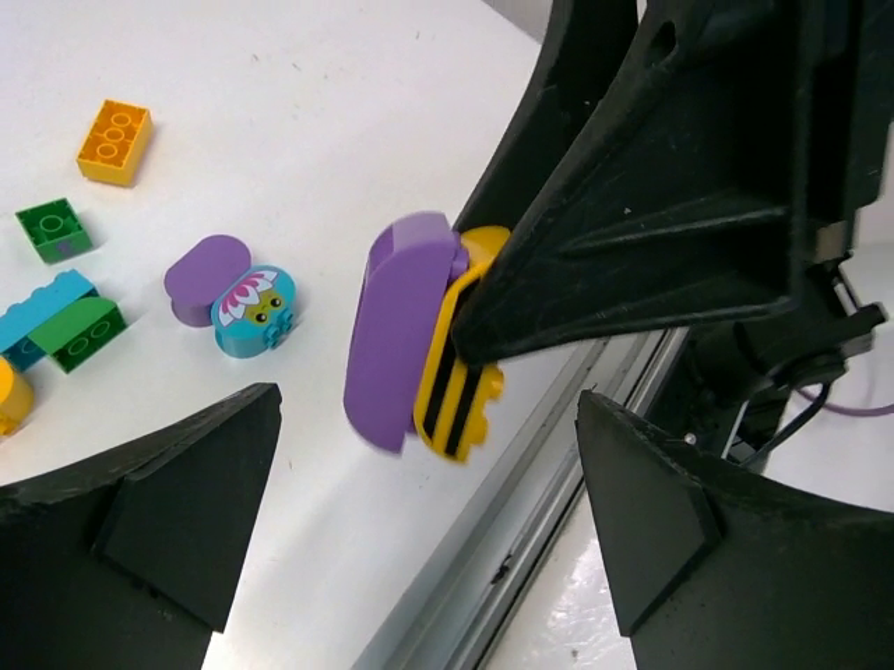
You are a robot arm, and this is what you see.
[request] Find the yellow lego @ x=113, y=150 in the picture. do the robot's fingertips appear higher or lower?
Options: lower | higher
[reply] lower
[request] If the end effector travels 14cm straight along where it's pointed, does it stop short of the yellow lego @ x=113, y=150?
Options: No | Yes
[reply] Yes
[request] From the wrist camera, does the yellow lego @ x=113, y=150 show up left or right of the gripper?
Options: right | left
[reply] left
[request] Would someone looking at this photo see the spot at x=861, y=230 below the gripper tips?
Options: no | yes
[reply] no
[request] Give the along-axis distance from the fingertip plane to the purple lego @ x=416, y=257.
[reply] 1.6cm
